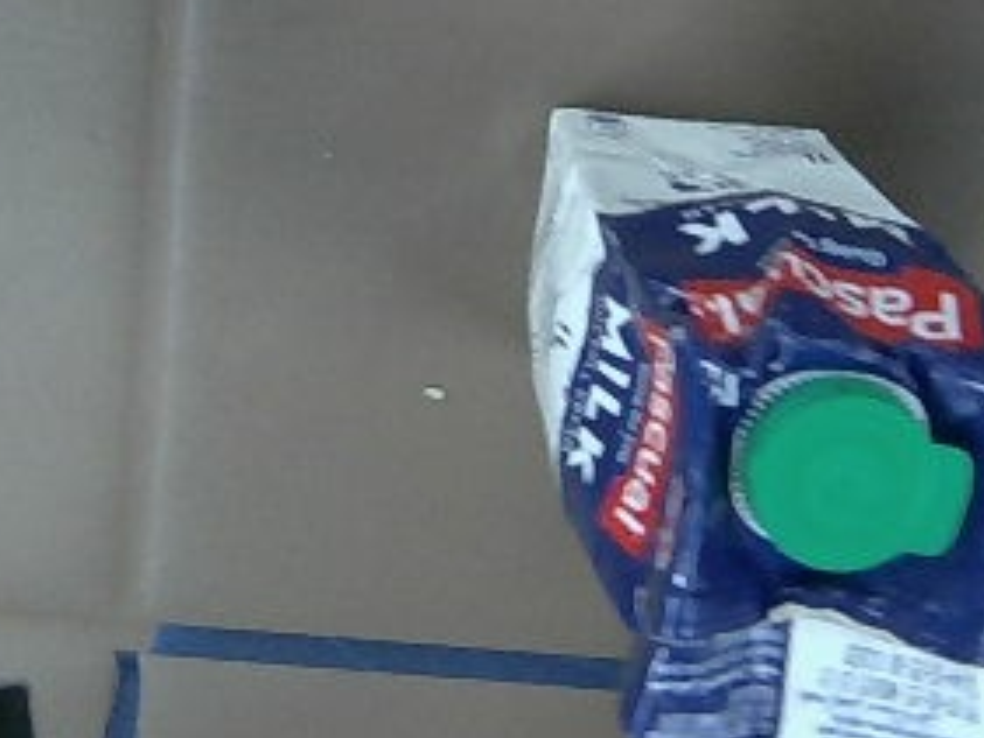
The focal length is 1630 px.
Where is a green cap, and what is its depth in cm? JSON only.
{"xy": [838, 477], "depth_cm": 26.0}
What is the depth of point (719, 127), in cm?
43.2
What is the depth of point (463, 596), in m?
0.468
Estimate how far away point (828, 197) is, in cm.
36.1
